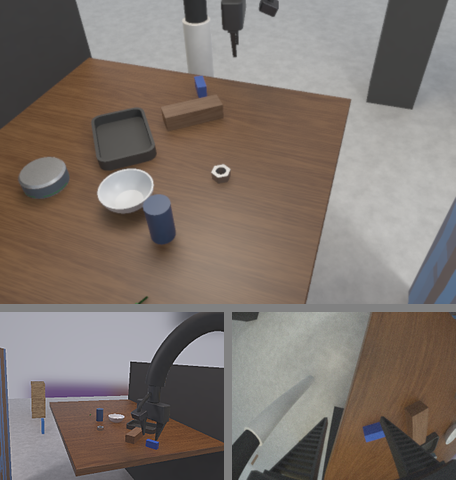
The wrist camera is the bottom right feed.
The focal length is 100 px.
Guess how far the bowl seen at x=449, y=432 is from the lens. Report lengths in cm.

approximately 22.1 cm

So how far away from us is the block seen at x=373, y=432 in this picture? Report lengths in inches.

approximately 7.7 in

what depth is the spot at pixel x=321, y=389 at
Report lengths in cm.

approximately 95.8 cm

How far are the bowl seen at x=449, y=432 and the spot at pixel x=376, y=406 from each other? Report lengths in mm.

approximately 351 mm

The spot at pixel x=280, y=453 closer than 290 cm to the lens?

yes

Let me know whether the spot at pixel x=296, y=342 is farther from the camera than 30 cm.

yes

